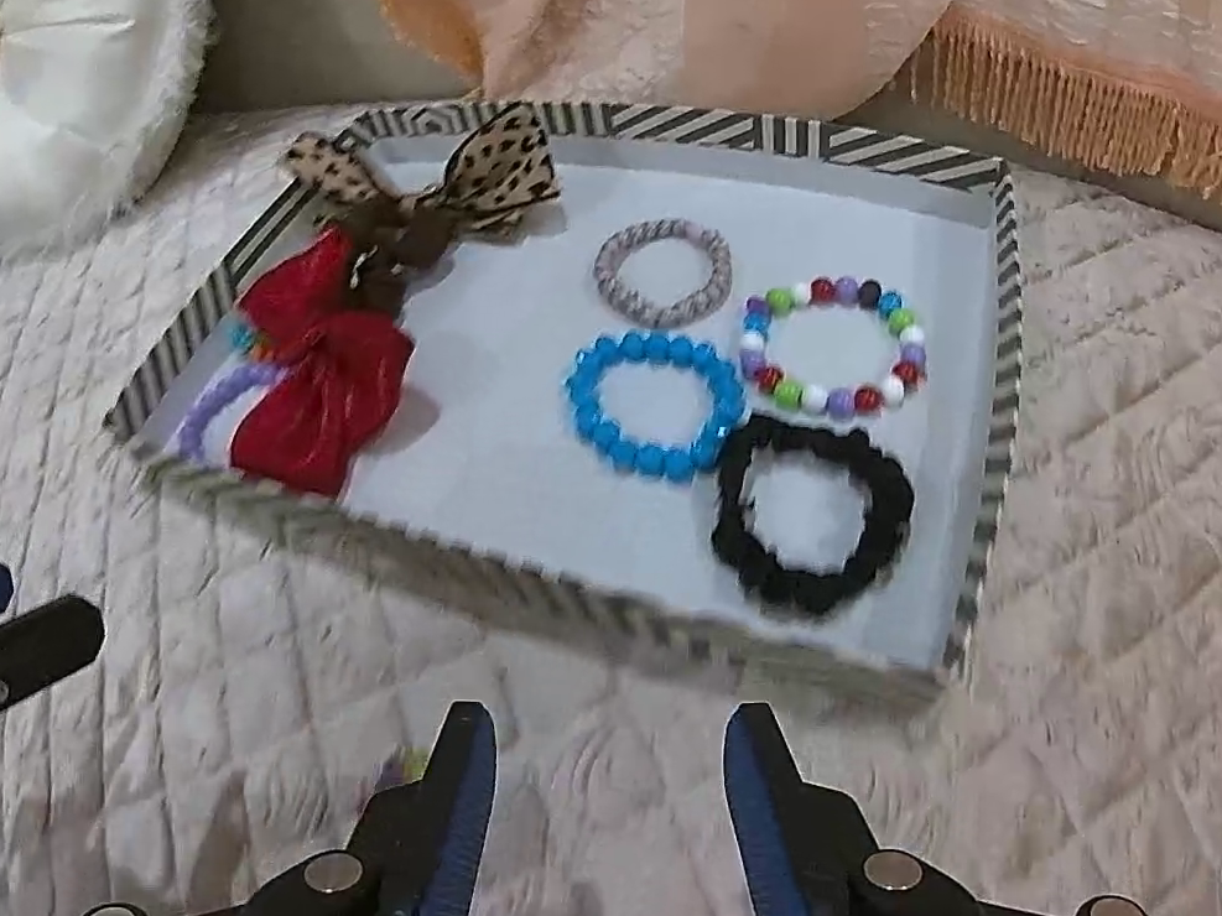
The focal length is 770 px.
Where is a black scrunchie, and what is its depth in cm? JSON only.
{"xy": [889, 495], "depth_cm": 21.4}
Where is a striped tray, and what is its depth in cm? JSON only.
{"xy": [566, 596], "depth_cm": 20.9}
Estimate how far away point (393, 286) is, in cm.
30.9
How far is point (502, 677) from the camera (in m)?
0.227
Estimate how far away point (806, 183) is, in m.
0.308
